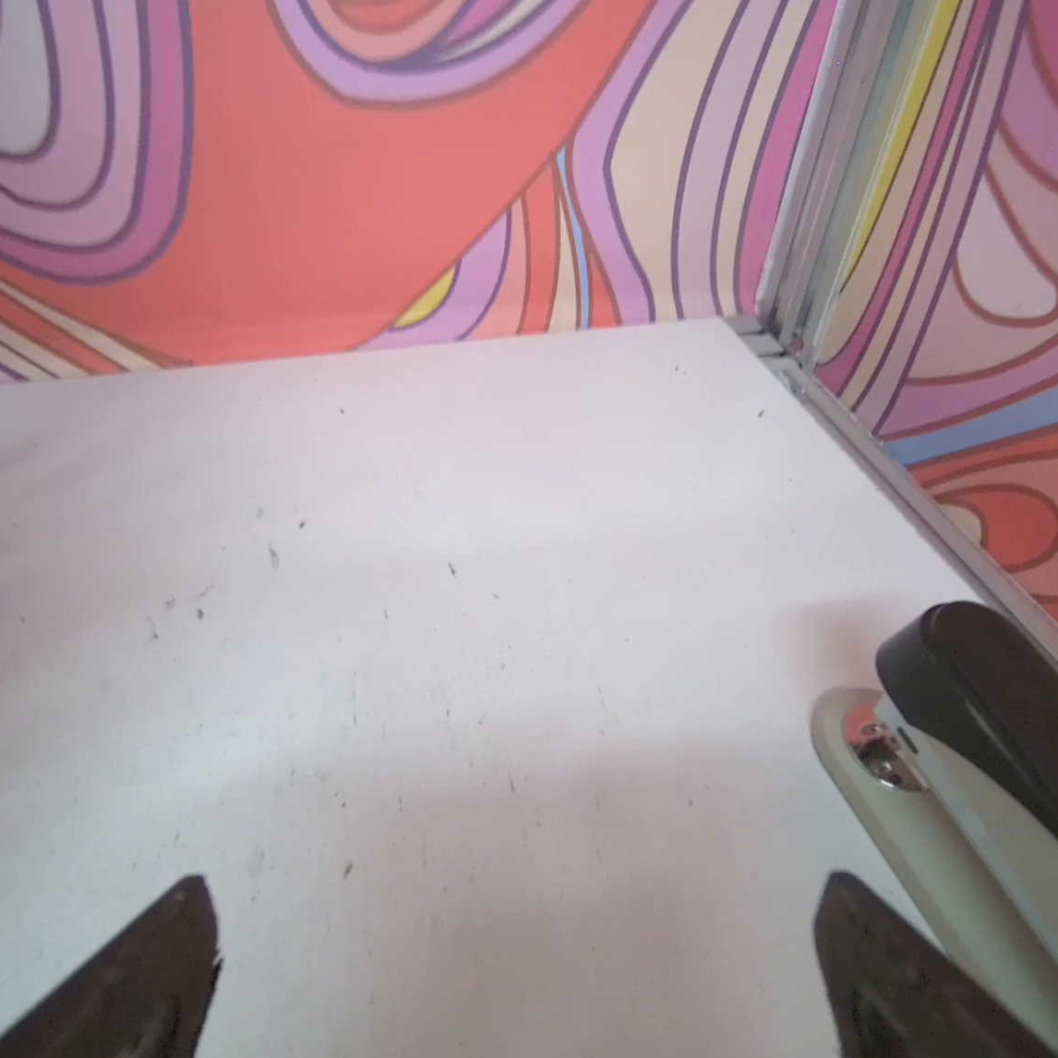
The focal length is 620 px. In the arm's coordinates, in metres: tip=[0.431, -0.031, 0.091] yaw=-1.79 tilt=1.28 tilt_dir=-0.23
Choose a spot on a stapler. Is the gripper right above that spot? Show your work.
Stapler: pixel (1027, 739)
Spot straight below the gripper: (514, 1036)
Offset right in the picture: about 0.116 m
Offset up in the picture: about 0.042 m
Picture right, in the arm's axes = (cos(yaw), sin(yaw)) = (cos(-1.79), sin(-1.79)) = (-0.217, -0.976)
Picture up, in the arm's axes = (-sin(yaw), cos(yaw)) = (0.976, -0.217)
Move = offset right * picture right + offset up * picture up = 0.116 * (-0.217, -0.976) + 0.042 * (0.976, -0.217) = (0.016, -0.122) m
New position = tip + move = (0.431, -0.031) + (0.016, -0.122) = (0.447, -0.153) m
Length of the move = sqrt(0.016^2 + (-0.122)^2) = 0.123 m
Lined up (within 0.02 m)? 0.123 >= 0.02, so no
